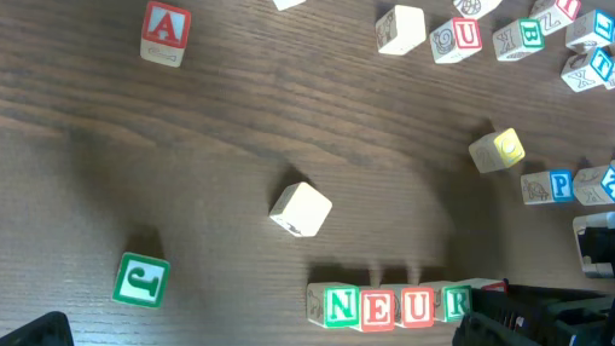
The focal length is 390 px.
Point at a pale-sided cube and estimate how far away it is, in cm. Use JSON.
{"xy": [400, 27], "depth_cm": 33.4}
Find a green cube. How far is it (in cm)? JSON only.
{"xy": [143, 274], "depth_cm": 24.8}
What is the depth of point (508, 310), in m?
0.284
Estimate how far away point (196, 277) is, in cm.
28.8
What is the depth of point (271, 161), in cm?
31.7
